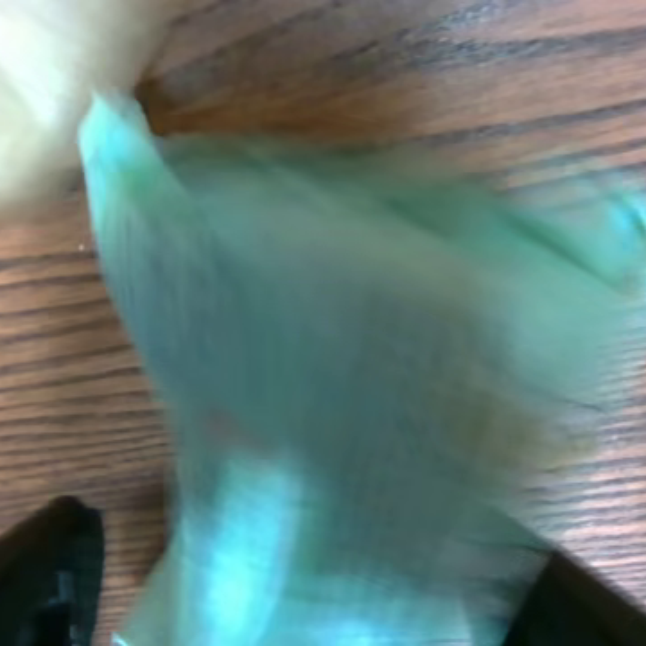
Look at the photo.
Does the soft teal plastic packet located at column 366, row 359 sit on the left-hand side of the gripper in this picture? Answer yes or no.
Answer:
No.
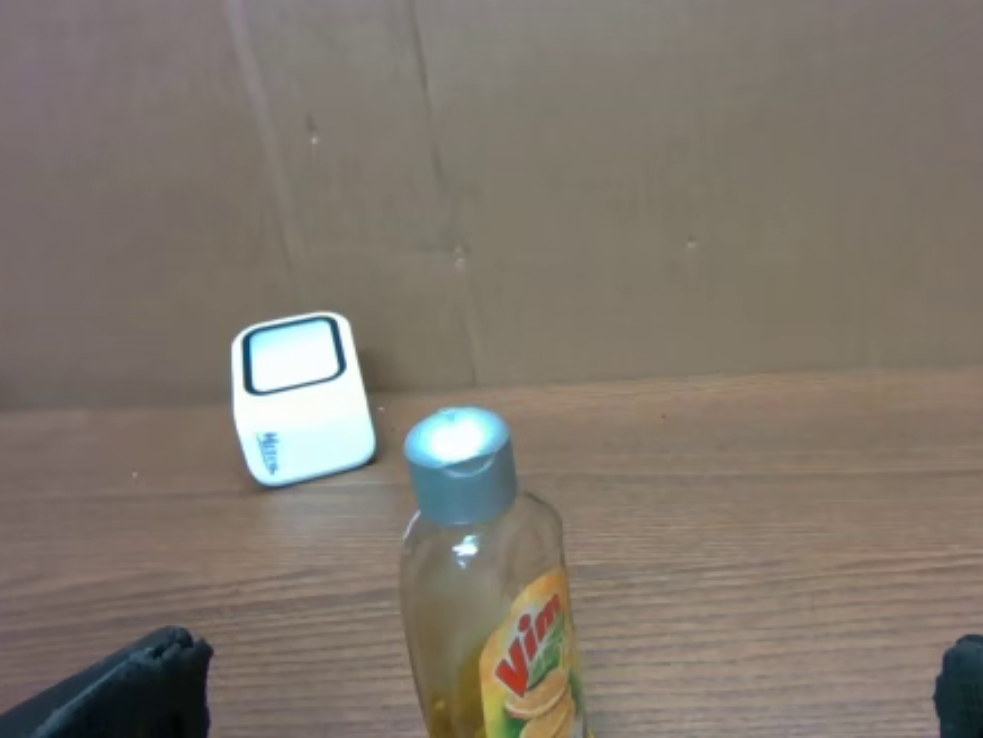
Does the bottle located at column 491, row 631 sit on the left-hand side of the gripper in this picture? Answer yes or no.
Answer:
Yes.
